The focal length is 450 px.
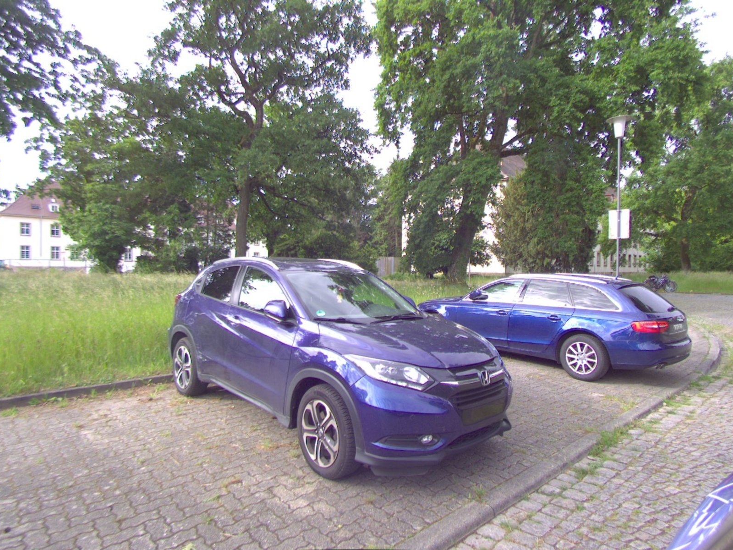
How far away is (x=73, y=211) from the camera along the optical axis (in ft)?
149

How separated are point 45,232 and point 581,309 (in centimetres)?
9268

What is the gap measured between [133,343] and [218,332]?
8.17 feet

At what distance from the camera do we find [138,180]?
67.6 ft

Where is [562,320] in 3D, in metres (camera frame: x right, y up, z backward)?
(2.88, -0.64, -6.74)

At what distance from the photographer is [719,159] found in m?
45.2

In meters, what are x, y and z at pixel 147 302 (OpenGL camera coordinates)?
(-3.45, -0.42, -7.09)

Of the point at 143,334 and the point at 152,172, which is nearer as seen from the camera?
the point at 143,334

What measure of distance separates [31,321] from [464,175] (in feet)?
61.3

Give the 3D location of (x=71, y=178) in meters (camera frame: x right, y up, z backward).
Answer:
(-27.41, 8.58, -41.55)

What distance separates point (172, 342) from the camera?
219 inches

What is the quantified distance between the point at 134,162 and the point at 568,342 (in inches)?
826

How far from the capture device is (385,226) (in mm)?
67928

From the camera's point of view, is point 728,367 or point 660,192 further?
point 660,192

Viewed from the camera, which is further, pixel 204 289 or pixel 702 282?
pixel 702 282

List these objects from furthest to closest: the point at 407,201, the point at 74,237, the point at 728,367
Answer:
1. the point at 74,237
2. the point at 407,201
3. the point at 728,367

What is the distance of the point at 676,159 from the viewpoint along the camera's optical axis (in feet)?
153

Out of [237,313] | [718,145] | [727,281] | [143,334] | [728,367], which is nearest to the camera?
[237,313]

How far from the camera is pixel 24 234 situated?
2986 inches

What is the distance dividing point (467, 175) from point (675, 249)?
156 ft

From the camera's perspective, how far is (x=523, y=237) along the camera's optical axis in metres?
44.5

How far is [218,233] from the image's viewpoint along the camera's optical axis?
142ft

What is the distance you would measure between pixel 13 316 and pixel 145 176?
51.8 feet
